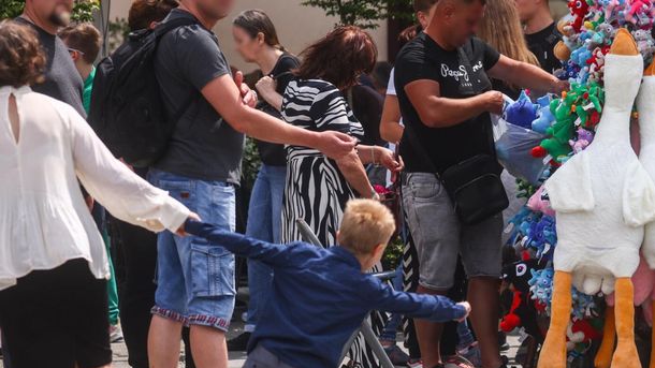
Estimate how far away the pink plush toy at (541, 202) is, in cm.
1316.0
